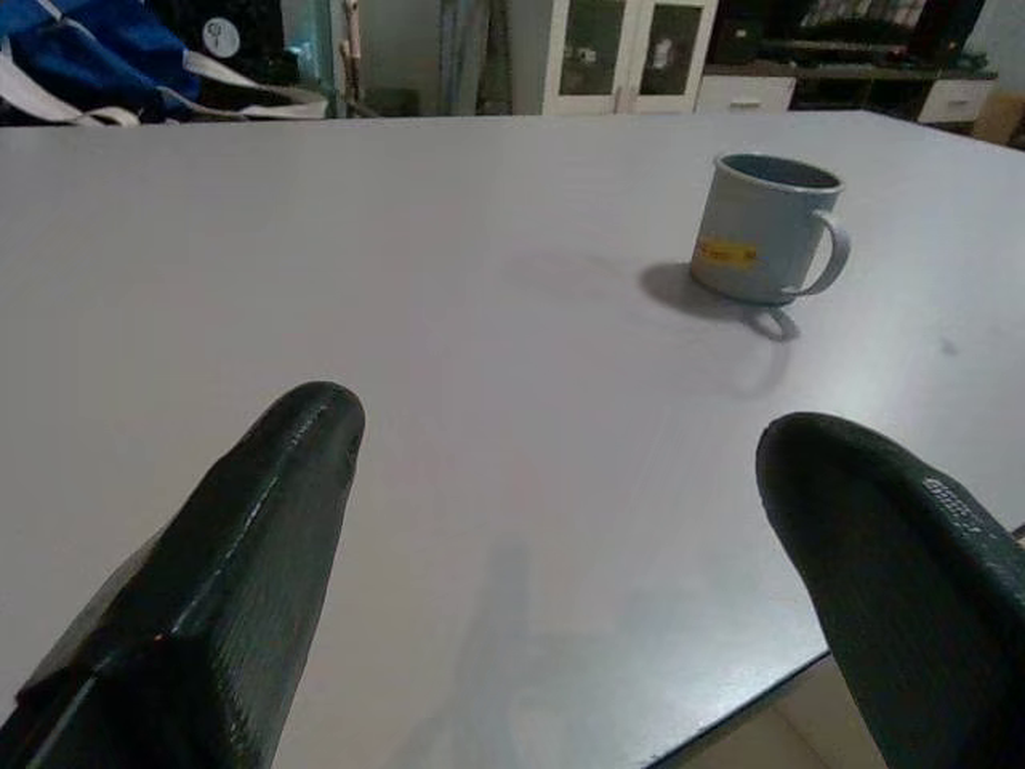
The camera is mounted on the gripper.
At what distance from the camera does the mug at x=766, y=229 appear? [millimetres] Somewhere near 404 millimetres.
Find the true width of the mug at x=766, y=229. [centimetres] It measures about 9.4 centimetres.
